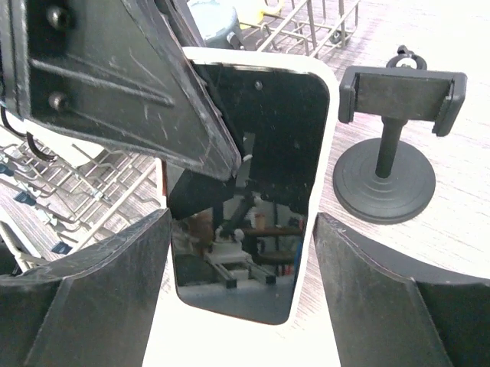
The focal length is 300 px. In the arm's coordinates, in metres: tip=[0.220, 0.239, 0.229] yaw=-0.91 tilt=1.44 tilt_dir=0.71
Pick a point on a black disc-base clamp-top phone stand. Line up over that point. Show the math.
Black disc-base clamp-top phone stand: pixel (383, 177)
Going straight down, the gripper lands at: (240, 219)
Offset right in the picture ≈ 0.110 m
Offset up in the picture ≈ 0.121 m
Picture right, in the arm's axes = (cos(yaw), sin(yaw)) = (cos(-0.91), sin(-0.91)) = (0.614, -0.790)
Picture up, in the arm's axes = (-sin(yaw), cos(yaw)) = (0.790, 0.614)
Move = offset right * picture right + offset up * picture up = 0.110 * (0.614, -0.790) + 0.121 * (0.790, 0.614) = (0.163, -0.013) m
Goal = tip + move = (0.220, 0.239) + (0.163, -0.013) = (0.383, 0.226) m
Length of the move = sqrt(0.163^2 + (-0.013)^2) = 0.164 m
Lined up before the move (within 0.02 m)? 0.164 >= 0.02, so no
